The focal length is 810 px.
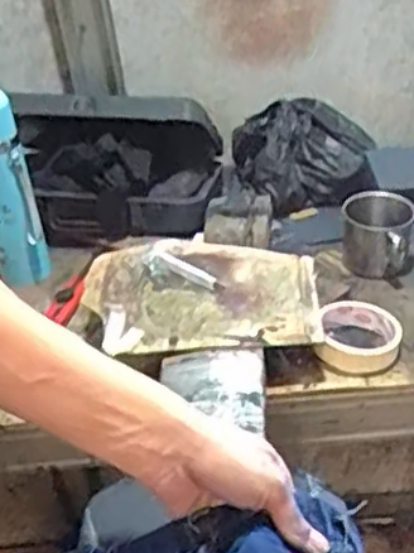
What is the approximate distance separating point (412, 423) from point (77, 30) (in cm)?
77.1

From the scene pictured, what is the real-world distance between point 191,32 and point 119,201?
35.2cm

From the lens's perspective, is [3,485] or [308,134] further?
[3,485]

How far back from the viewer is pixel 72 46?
125.0 centimetres

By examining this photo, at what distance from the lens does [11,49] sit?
1.249m

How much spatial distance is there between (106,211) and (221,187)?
0.205 m

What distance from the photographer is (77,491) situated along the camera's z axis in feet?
5.250

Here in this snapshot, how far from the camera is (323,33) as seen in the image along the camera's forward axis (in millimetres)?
1212

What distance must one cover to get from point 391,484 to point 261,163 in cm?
86.9

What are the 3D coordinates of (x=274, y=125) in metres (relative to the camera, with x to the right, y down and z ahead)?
(0.090, -0.197, 1.076)

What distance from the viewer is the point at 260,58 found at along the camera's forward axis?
4.054 ft

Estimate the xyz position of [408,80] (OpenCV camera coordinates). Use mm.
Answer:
(319, -309, 1282)

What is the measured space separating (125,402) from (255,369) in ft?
0.833

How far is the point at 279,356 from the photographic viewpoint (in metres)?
0.824

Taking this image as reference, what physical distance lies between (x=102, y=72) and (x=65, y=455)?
660mm

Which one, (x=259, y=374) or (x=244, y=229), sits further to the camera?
(x=244, y=229)

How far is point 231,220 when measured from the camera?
1008 mm

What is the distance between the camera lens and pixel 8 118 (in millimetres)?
946

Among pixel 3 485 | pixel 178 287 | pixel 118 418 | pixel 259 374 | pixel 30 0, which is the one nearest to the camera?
pixel 118 418

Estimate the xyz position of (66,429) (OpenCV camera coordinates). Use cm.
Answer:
(-9.0, 9.9, 52.3)

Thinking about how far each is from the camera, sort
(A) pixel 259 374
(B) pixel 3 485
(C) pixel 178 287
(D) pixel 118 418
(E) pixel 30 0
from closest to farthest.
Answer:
(D) pixel 118 418
(A) pixel 259 374
(C) pixel 178 287
(E) pixel 30 0
(B) pixel 3 485

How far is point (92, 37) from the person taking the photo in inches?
49.04

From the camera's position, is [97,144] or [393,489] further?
[393,489]
